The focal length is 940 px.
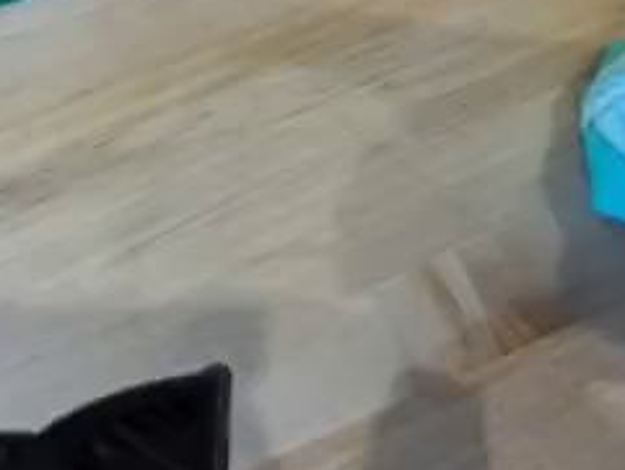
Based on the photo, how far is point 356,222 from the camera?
0.374 meters

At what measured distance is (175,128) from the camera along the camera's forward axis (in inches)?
14.28

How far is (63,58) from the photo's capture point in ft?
1.170

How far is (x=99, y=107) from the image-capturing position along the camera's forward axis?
357mm

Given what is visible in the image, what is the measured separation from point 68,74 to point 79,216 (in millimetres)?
54

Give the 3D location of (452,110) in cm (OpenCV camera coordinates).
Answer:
(5.5, -4.9, 39.4)

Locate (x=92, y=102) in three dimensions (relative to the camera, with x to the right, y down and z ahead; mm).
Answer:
(-83, -49, 356)

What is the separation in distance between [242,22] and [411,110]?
7.5 cm

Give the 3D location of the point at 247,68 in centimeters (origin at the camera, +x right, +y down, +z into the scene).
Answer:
(-2.6, -6.4, 37.5)

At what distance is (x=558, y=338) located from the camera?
38.6cm

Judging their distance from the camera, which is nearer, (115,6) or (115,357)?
(115,357)

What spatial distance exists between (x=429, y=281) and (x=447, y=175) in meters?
0.044

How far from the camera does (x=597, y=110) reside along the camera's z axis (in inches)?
14.77

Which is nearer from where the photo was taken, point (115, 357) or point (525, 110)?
point (115, 357)

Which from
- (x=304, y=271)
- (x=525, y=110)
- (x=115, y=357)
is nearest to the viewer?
(x=115, y=357)

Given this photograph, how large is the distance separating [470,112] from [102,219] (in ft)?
0.508

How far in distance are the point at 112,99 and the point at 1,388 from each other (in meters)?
0.115

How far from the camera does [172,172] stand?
1.178ft

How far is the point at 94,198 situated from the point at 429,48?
0.149m

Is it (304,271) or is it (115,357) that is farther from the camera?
(304,271)

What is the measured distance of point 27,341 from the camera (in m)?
0.332

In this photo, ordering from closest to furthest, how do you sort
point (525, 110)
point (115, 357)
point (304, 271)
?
point (115, 357), point (304, 271), point (525, 110)

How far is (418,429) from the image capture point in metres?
0.363
